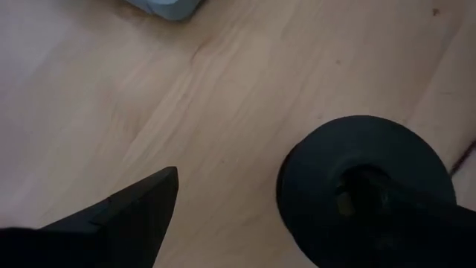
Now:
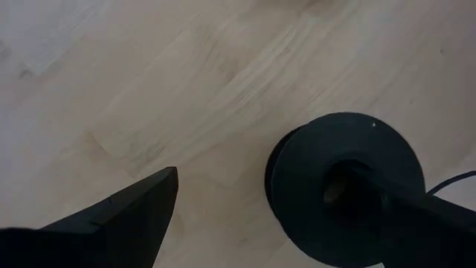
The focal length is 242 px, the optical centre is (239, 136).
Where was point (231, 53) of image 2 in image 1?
[134, 110]
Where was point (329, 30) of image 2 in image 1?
[223, 67]
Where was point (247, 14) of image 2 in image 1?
[144, 70]
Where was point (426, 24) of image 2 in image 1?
[316, 40]
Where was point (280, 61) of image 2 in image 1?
[181, 107]
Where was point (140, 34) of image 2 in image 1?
[48, 112]
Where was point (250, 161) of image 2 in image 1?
hidden
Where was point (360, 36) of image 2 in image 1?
[254, 65]
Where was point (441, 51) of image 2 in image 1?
[337, 61]
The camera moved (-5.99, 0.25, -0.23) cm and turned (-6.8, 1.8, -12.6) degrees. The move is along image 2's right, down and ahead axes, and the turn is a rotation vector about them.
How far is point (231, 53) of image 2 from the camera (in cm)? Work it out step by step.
Same point in image 1: (134, 110)
Lens distortion: small
Corrected for the turn = (134, 110) rotated by (6.8, -1.8, 12.6) degrees = (134, 56)
Shift in x = 134 - 231 = -97 px
Pixels from centre = 134 - 239 = -105 px
Depth = (focal length · move right - pixels from centre · move ahead) / shift = (242 · (-5.99) - (-105) · (-0.23)) / (-97) = (-1449.58 - 24.15) / (-97) = -1473.73 / (-97) = 15.2 cm
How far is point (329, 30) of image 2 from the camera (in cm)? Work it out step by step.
Same point in image 1: (223, 67)
Lens distortion: small
Corrected for the turn = (223, 67) rotated by (6.8, -1.8, 12.6) degrees = (234, 32)
Shift in x = 234 - 329 = -95 px
Pixels from centre = 234 - 239 = -5 px
Depth = (focal length · move right - pixels from centre · move ahead) / shift = (242 · (-5.99) - (-5) · (-0.23)) / (-95) = (-1449.58 - 1.15) / (-95) = -1450.73 / (-95) = 15.3 cm
